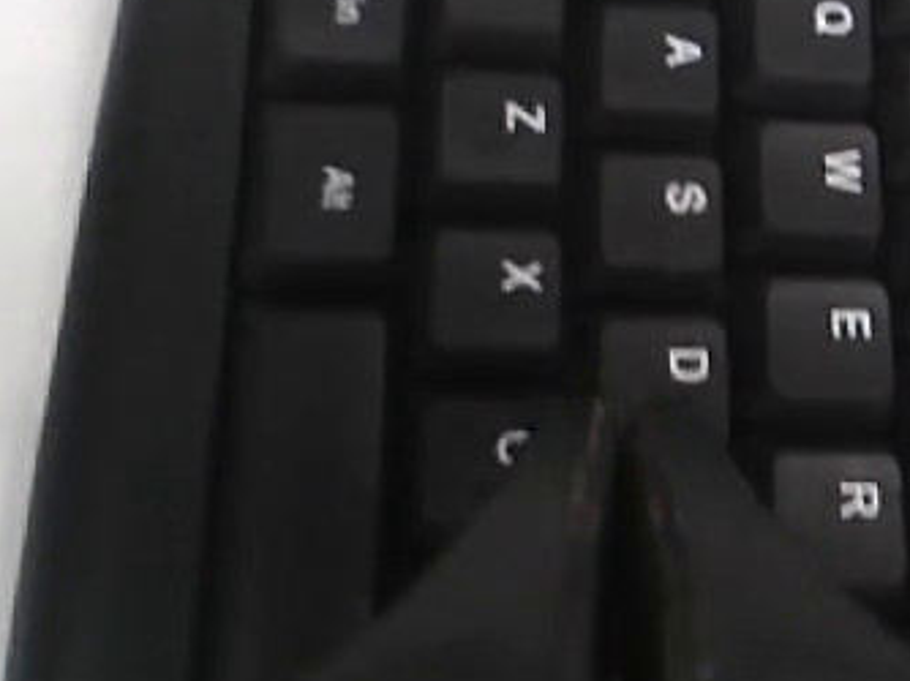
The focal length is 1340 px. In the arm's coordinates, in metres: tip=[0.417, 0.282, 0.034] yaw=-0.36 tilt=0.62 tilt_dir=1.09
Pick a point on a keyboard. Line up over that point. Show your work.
Keyboard: pixel (788, 91)
Going straight down, the gripper lands at: (591, 561)
Gap right in the picture ≈ 0.023 m
Gap up in the picture ≈ 0.055 m
Picture right, in the arm's axes = (cos(yaw), sin(yaw)) = (cos(-0.36), sin(-0.36)) = (0.936, -0.352)
Picture up, in the arm's axes = (-sin(yaw), cos(yaw)) = (0.352, 0.936)
Move = gap right * picture right + gap up * picture up = 0.023 * (0.936, -0.352) + 0.055 * (0.352, 0.936) = (0.041, 0.043) m
Goal = tip + move = (0.417, 0.282) + (0.041, 0.043) = (0.458, 0.325) m
Length of the move = sqrt(0.041^2 + 0.043^2) = 0.059 m
Lined up to begin with (within 0.02 m)? 0.059 >= 0.02, so no
